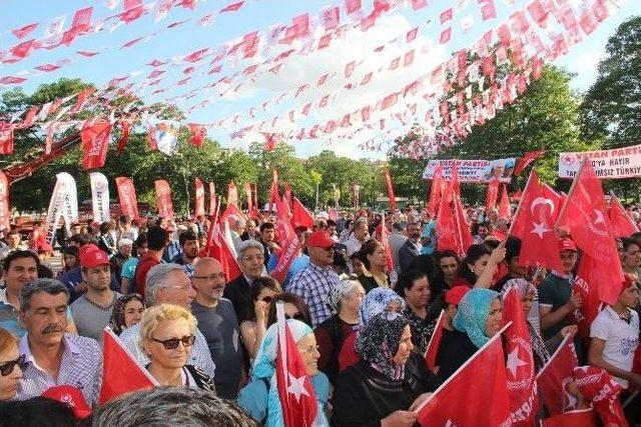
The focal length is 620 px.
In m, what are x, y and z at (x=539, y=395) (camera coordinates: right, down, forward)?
(1.60, 1.34, 4.57)

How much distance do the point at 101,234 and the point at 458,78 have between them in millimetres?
8479

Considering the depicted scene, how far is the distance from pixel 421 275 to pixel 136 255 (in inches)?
246

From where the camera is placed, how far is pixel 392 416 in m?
3.12

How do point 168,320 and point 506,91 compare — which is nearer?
point 168,320

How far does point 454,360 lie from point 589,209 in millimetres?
2980

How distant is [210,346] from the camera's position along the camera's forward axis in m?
4.44

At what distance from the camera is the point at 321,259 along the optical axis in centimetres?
604

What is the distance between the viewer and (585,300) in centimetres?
557

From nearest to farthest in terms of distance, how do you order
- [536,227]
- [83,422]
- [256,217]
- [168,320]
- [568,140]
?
[83,422] → [168,320] → [536,227] → [256,217] → [568,140]

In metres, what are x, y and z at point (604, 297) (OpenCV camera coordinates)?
(2.38, 0.70, 5.21)

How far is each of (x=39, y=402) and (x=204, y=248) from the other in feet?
22.9

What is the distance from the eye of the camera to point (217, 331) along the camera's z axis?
14.8 feet

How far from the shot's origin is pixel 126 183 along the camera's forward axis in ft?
57.9

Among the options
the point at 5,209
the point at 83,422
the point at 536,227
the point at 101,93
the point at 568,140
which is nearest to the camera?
the point at 83,422

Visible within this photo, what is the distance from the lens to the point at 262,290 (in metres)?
5.07

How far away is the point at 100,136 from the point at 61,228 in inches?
433

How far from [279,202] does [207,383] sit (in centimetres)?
802

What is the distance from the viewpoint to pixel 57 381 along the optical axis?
347 cm

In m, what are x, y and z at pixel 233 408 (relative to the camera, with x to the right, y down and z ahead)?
(-0.16, 0.35, 1.12)

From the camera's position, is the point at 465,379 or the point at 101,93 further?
the point at 101,93

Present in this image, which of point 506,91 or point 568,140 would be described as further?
point 568,140

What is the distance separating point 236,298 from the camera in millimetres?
5898
